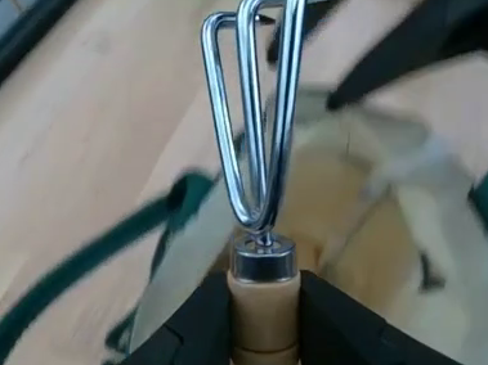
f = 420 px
Please give the horizontal and the vertical move that line up the jaws with the green handle strap at (175, 207).
Left 2.6 centimeters; up 0.4 centimeters

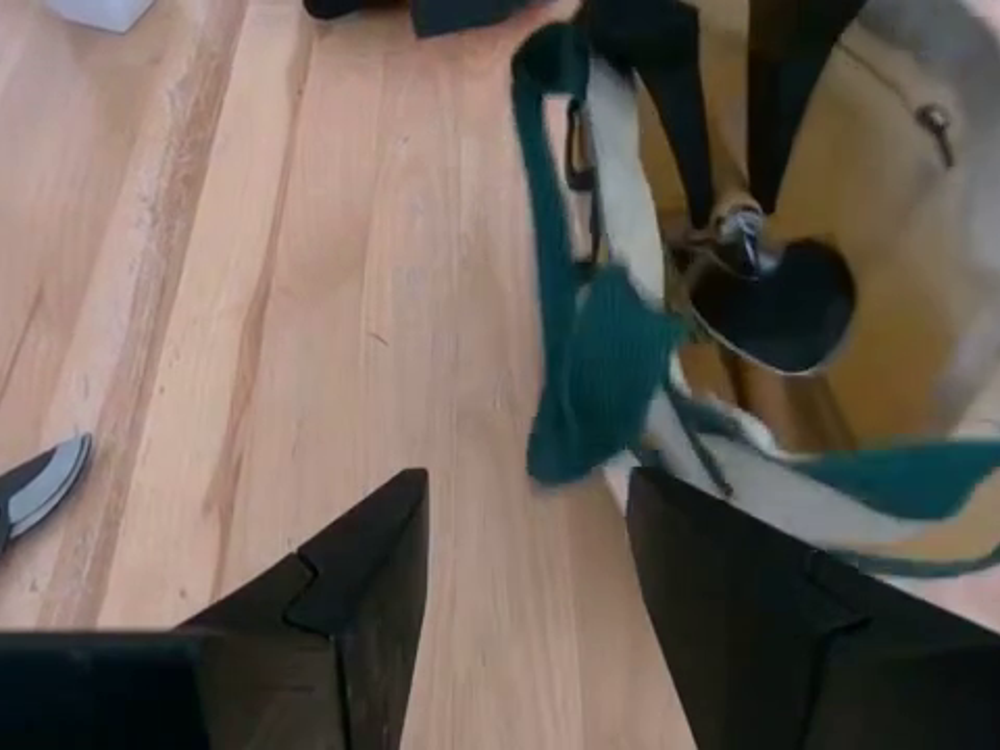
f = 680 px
Please give the horizontal and the vertical move that line up the jaws with the cream bag at (734, 167).
Right 8.0 centimeters; up 4.3 centimeters

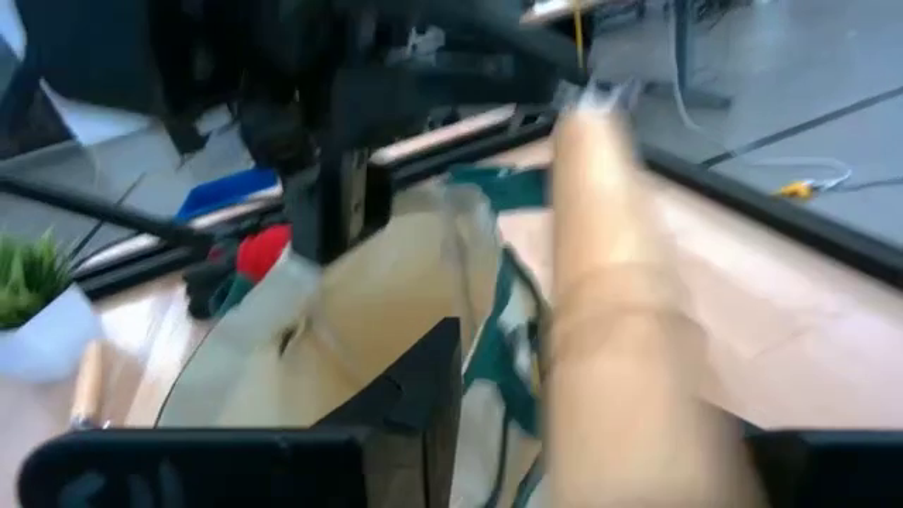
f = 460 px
Please give the horizontal and the vertical move that line up the jaws with the wooden handle at (89, 381).
Left 32.3 centimeters; down 18.1 centimeters

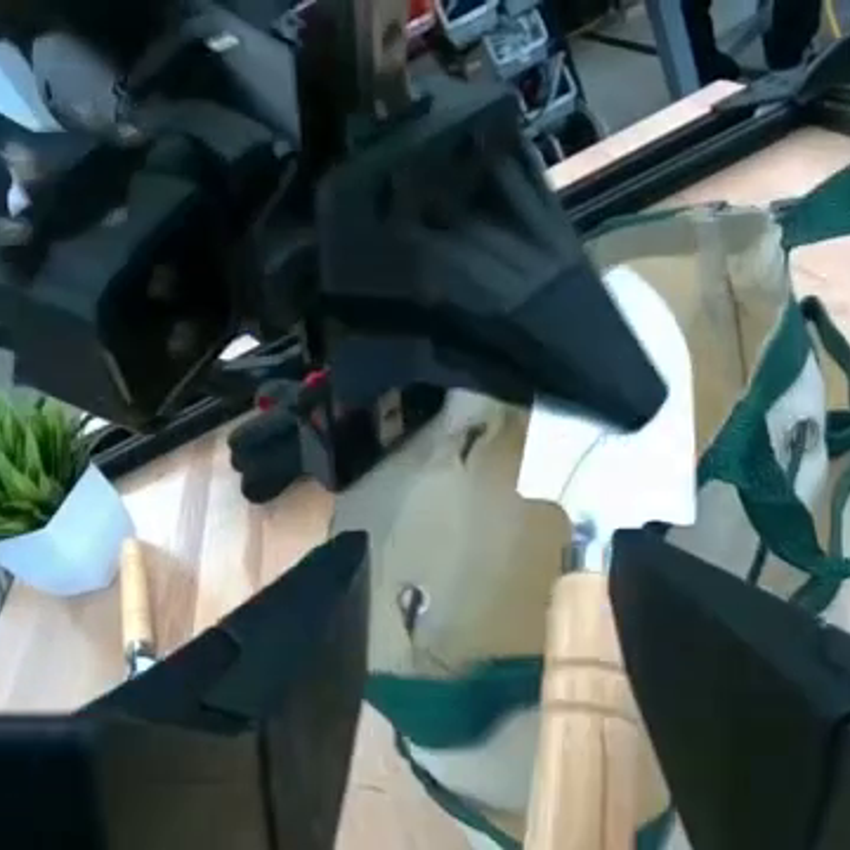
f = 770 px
Please give the horizontal and the vertical move that line up the jaws with the wooden handle at (591, 744).
Right 1.7 centimeters; down 3.1 centimeters

